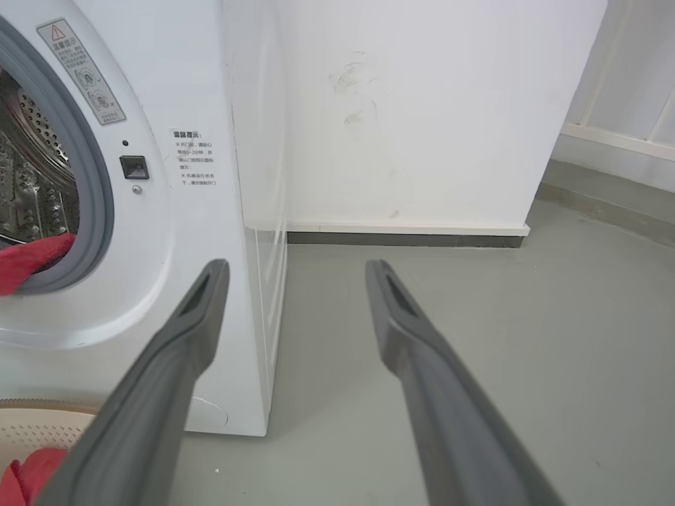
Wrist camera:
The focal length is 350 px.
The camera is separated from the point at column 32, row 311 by 15.7 inches.
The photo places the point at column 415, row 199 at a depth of 38.6 inches.
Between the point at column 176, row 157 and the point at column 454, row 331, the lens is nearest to the point at column 176, row 157.
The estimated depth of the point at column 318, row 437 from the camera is 23.3 inches.
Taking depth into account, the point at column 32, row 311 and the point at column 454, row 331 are 30.5 inches apart.
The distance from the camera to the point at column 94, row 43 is 9.2 inches.
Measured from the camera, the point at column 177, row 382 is 2.8 inches away.
